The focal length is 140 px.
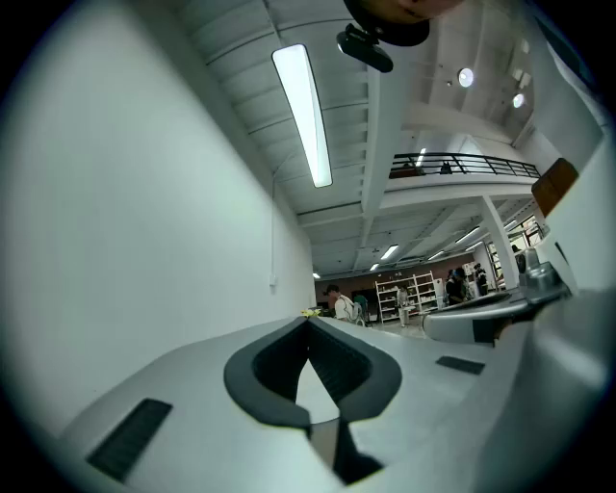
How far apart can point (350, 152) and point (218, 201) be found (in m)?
1.455

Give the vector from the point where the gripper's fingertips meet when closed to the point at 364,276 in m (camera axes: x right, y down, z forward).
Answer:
(2.273, 1.155, 5.467)

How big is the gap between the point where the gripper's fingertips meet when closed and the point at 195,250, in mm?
641

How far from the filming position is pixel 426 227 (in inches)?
135.81

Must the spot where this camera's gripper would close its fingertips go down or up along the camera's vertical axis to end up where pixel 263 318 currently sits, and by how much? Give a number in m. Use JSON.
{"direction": "down", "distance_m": 0.459}

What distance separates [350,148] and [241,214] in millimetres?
1347

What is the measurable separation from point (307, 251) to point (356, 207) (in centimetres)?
128.6

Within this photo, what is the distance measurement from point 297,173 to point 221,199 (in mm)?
1180

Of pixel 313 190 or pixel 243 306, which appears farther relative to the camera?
pixel 313 190

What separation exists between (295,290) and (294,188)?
53.38 inches

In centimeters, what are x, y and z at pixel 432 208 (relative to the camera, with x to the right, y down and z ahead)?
(273.2, -84.3, 255.4)

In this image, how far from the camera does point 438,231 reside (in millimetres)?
3290

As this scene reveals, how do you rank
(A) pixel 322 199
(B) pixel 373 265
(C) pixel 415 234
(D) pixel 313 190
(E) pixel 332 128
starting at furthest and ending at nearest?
(B) pixel 373 265, (C) pixel 415 234, (A) pixel 322 199, (D) pixel 313 190, (E) pixel 332 128

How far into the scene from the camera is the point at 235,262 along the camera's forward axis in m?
0.785

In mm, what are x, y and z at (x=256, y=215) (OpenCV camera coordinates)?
(-408, -254, 1112)

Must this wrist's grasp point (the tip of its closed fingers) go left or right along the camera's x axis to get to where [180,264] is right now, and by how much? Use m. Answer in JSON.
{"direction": "left", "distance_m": 0.491}

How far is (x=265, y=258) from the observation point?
115.3 cm

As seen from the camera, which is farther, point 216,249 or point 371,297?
point 371,297

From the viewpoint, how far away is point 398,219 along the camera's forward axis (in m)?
2.924

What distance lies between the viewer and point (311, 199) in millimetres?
2160

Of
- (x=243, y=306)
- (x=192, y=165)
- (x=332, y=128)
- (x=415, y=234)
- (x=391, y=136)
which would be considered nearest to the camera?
(x=192, y=165)

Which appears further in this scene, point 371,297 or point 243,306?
point 371,297

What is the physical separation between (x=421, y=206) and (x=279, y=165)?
7.671ft

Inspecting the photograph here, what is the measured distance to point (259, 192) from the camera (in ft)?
3.958

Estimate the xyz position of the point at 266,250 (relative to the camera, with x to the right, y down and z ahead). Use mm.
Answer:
(-349, 33, 1194)

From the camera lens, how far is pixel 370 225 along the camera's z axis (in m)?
2.676

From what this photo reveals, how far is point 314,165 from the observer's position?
1.175m
